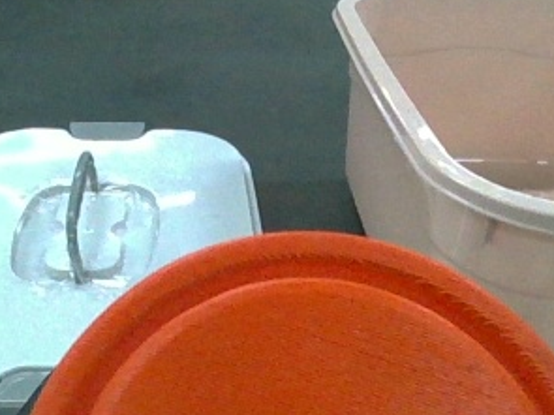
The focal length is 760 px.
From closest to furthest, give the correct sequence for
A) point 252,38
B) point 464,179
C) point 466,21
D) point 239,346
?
point 239,346 → point 464,179 → point 466,21 → point 252,38

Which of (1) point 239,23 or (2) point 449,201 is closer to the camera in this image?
(2) point 449,201

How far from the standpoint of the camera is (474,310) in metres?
0.07

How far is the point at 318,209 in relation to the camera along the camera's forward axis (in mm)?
587

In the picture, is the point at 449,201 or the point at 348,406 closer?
the point at 348,406

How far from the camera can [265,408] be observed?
2.51 inches

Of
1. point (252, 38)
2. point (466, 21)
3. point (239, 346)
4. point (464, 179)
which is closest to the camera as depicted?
point (239, 346)

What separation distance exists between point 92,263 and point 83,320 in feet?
0.19

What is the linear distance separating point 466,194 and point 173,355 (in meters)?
0.26

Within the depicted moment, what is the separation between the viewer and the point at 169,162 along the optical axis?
60.5 cm

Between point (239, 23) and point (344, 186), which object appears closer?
point (344, 186)

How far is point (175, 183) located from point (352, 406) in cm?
52.0

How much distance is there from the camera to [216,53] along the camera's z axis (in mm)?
904

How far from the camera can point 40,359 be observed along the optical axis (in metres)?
0.40

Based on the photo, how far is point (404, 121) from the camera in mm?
360

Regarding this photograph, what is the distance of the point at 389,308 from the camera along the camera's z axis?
0.213ft

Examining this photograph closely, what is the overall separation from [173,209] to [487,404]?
1.605 ft

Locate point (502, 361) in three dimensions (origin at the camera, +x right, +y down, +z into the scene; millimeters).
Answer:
(19, 13, 66)

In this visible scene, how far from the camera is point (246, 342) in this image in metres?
0.06

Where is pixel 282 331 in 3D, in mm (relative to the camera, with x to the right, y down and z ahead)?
(0, 11, 64)

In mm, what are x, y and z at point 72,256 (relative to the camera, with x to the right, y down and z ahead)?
(-128, 30, 455)

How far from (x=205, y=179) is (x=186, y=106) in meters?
0.20
